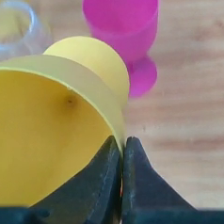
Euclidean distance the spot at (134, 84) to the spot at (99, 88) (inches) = 15.1
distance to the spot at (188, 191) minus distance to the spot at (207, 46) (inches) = -2.9
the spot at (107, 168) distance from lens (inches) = 4.3
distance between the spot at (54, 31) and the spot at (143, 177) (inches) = 20.2
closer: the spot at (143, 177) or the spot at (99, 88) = spot at (143, 177)
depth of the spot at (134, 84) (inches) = 20.5
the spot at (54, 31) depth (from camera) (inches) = 22.9
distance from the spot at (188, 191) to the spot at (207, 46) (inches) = 8.5
